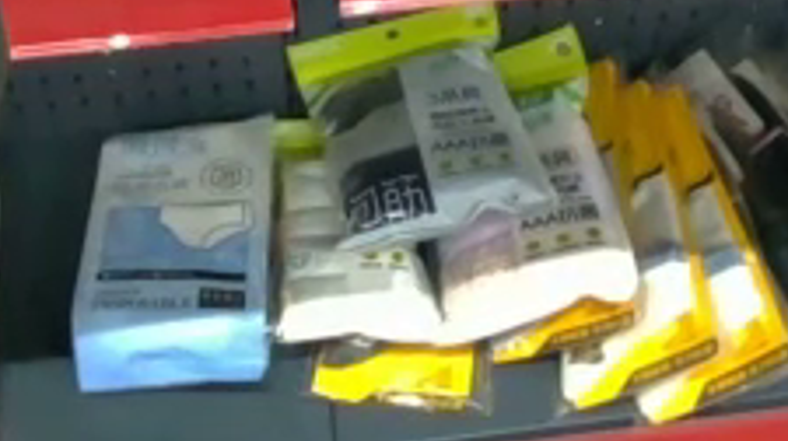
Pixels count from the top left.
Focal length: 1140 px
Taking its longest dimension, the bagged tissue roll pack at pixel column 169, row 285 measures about 0.178 meters.
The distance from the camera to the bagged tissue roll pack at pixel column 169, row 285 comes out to 0.758 meters.
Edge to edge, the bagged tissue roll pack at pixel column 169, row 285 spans 0.121 meters.
